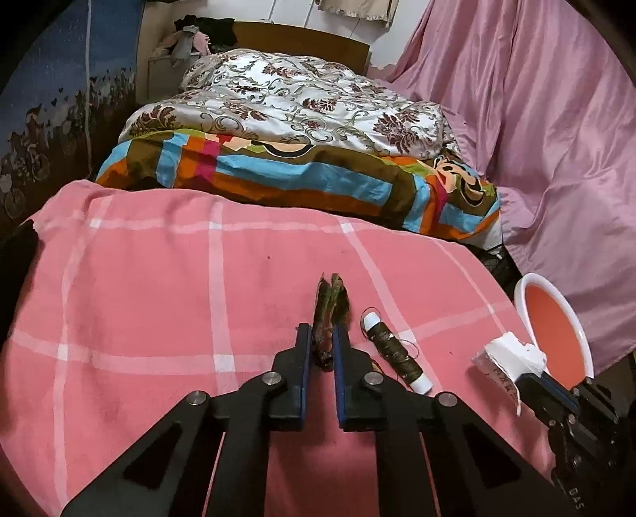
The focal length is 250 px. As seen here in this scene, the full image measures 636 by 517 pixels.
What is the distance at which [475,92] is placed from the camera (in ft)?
2.612

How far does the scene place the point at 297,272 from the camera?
0.511 feet

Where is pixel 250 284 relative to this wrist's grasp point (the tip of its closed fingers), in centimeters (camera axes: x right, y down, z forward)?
(-4.0, -2.5, 1.1)

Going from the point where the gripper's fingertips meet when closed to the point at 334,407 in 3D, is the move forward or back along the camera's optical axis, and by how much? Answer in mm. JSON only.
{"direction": "back", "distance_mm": 27}

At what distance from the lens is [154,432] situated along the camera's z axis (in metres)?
0.043

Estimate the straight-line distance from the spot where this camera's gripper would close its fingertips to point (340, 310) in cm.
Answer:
1.8

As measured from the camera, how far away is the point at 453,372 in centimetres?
12.5

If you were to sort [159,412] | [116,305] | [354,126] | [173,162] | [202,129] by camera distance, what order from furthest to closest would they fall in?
[354,126]
[202,129]
[173,162]
[116,305]
[159,412]

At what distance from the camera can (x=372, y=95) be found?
1.085 m

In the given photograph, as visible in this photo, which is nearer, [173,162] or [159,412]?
[159,412]

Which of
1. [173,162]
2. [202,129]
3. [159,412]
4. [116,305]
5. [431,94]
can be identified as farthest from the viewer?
[431,94]

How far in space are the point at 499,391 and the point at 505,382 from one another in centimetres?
3.9

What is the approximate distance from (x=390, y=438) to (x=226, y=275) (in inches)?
4.93

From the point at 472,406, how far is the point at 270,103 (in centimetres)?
87.1

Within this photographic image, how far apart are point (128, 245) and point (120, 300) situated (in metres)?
0.044

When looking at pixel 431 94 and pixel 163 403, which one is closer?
pixel 163 403

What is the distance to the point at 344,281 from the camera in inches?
6.33

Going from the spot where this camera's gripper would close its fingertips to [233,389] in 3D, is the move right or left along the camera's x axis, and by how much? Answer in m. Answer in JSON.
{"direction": "left", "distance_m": 0.039}

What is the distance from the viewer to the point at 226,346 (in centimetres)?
11.1

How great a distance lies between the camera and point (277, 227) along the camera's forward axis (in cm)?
18.0

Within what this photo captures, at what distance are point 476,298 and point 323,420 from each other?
0.166 m

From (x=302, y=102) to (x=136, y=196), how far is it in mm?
751

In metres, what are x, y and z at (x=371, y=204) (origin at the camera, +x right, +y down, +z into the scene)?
(0.120, -0.147, 0.543)

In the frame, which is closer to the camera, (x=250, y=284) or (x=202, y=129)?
(x=250, y=284)

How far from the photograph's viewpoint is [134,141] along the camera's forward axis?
33.1 centimetres

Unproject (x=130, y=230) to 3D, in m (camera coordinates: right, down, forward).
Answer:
(-0.136, -0.027, 0.136)

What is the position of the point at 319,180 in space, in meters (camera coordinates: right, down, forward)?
(0.001, -0.181, 0.480)
